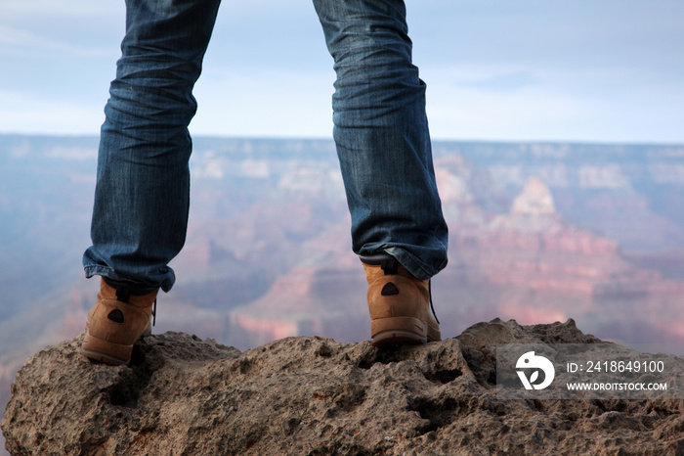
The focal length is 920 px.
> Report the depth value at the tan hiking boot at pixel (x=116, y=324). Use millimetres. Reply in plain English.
The tan hiking boot at pixel (x=116, y=324) sits about 1204 millimetres away.
